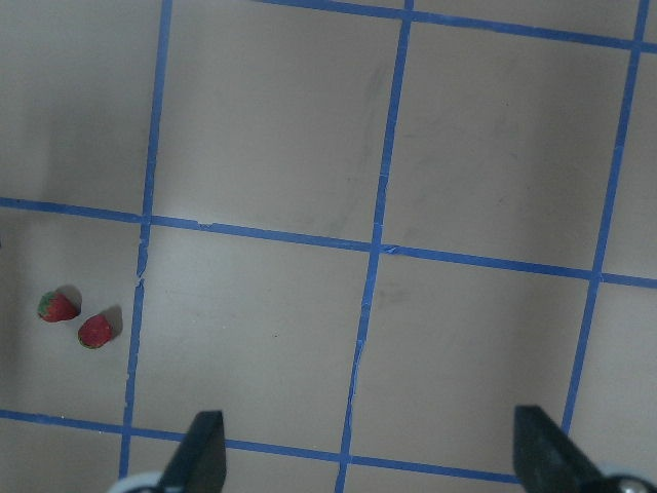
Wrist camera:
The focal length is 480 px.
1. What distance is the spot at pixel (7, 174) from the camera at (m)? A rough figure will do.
0.50
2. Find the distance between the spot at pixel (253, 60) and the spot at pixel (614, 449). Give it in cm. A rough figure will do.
58
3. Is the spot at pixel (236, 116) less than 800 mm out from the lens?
Yes.
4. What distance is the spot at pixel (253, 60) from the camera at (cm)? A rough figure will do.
49
